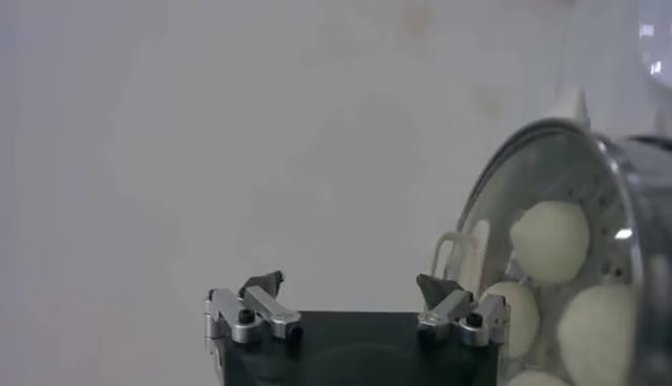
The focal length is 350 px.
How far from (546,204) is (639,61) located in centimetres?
40.0

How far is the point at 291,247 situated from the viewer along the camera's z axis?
0.664 m

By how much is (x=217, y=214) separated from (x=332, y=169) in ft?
0.796

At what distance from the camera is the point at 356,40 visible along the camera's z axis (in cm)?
71.3

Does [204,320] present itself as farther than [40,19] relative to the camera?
No

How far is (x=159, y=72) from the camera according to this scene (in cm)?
71.9

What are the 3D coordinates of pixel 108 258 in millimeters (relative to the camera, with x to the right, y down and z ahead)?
(-447, 125, 669)

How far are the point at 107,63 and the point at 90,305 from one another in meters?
0.495

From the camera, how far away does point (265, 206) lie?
0.680m

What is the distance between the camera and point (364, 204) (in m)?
0.671

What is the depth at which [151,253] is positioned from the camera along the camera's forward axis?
0.670 meters

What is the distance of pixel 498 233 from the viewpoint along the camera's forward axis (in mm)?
395

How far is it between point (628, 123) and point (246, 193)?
2.141 feet

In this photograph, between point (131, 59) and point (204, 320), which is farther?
point (131, 59)

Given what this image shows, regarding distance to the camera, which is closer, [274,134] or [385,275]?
[385,275]

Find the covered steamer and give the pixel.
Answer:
(630,210)

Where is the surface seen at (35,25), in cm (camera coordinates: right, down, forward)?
(-64.1, -35.8, 72.7)

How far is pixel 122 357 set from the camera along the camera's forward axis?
63.8 cm
